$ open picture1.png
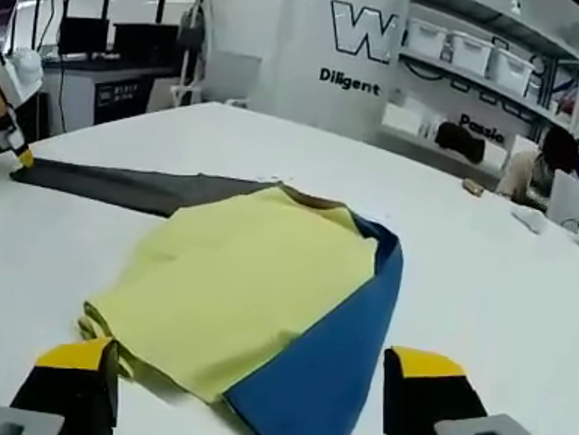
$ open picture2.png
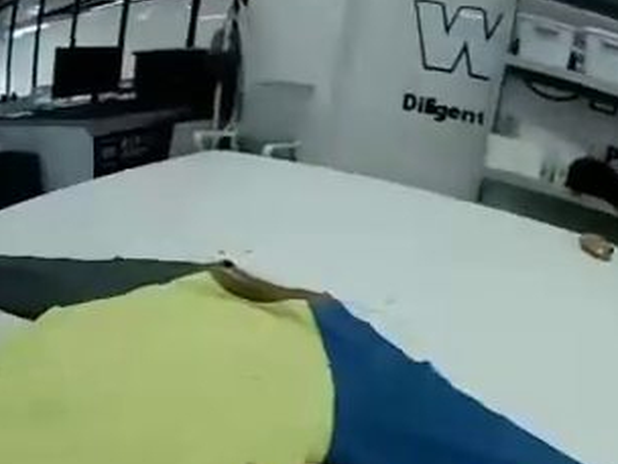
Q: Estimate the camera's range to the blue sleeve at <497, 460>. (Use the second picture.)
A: 25 cm.
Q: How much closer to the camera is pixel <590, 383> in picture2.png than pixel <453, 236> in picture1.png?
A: 24 cm.
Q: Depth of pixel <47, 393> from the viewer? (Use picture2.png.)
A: 26 cm.
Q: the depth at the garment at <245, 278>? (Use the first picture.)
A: 31 cm.
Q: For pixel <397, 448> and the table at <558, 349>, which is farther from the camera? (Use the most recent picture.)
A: The table at <558, 349>.
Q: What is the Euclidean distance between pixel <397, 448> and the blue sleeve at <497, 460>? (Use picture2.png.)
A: 7 cm.
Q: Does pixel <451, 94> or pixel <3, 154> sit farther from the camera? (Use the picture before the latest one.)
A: Pixel <451, 94>.
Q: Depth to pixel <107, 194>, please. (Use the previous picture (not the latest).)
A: 40 cm.
